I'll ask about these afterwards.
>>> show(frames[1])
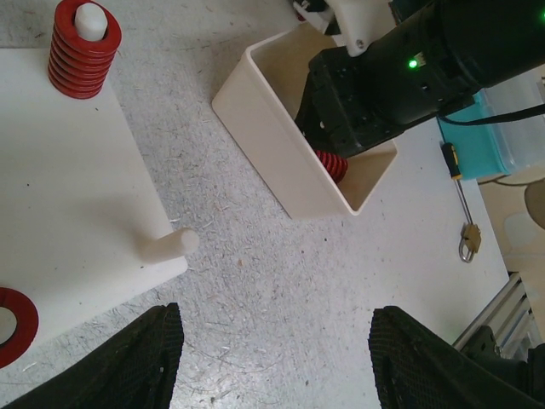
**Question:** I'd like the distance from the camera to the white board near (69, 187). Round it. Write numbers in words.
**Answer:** nineteen centimetres

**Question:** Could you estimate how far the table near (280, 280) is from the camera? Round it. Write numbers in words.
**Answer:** twenty-nine centimetres

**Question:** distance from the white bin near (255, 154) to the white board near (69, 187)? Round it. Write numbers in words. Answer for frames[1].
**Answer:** fourteen centimetres

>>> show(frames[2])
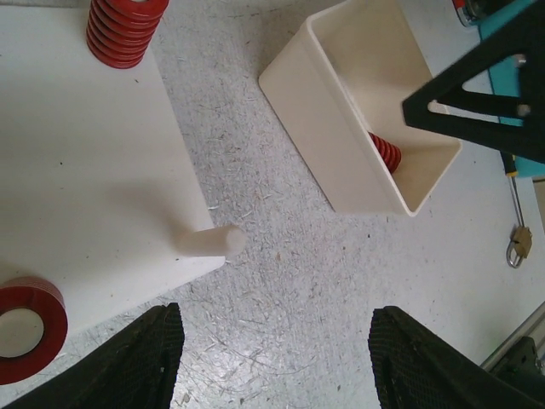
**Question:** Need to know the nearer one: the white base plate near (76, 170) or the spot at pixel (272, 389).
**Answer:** the white base plate near (76, 170)

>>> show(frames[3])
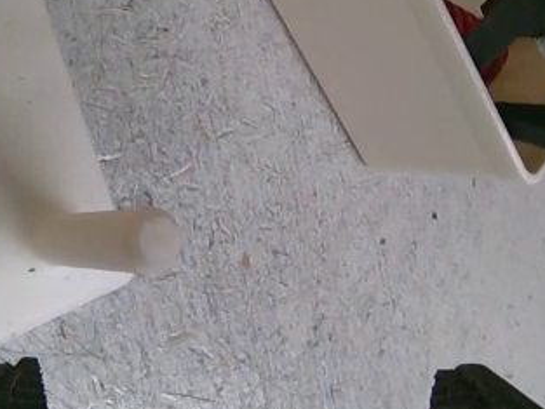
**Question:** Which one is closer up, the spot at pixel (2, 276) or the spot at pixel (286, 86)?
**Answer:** the spot at pixel (2, 276)

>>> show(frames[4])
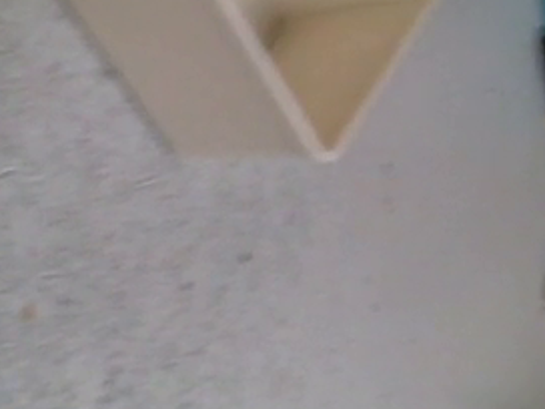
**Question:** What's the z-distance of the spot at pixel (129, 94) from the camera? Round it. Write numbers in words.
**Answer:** twenty-nine centimetres

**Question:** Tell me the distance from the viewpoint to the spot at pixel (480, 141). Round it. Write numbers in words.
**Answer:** forty-nine centimetres

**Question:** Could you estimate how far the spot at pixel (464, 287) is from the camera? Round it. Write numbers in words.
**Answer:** forty-six centimetres

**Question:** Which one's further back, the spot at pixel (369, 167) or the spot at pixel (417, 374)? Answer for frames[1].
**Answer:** the spot at pixel (369, 167)

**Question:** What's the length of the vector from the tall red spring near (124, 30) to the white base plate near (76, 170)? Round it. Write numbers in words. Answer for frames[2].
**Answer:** seven centimetres

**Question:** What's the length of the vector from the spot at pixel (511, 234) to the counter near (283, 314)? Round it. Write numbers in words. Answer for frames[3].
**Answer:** fourteen centimetres

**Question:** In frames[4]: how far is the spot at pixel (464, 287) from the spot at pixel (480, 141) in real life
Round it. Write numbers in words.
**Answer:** nine centimetres

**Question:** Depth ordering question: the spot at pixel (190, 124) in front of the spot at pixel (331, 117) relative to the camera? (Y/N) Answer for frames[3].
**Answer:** Y

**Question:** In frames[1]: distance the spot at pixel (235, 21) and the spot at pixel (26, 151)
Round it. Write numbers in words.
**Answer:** twenty-three centimetres

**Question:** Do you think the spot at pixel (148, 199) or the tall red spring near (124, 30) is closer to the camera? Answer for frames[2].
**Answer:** the tall red spring near (124, 30)

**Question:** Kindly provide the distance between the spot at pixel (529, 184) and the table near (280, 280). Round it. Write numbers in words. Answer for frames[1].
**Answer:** fifty-eight centimetres

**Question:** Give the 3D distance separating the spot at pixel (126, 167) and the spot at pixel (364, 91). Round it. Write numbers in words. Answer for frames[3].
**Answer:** nine centimetres

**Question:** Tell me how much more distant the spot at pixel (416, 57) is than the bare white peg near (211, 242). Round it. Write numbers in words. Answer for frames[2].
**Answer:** twelve centimetres

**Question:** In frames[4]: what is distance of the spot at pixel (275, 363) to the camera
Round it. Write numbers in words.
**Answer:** thirty-three centimetres

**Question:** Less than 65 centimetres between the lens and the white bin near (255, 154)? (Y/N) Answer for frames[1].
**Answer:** Y

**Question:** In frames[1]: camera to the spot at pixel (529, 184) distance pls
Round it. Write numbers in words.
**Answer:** sixty-one centimetres

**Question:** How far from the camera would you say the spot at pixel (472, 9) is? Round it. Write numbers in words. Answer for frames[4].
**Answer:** fifty centimetres

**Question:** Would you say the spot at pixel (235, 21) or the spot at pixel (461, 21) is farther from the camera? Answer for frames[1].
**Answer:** the spot at pixel (235, 21)

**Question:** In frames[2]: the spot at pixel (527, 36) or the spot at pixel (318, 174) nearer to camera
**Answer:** the spot at pixel (527, 36)

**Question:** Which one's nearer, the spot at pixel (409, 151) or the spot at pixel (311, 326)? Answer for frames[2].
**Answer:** the spot at pixel (311, 326)

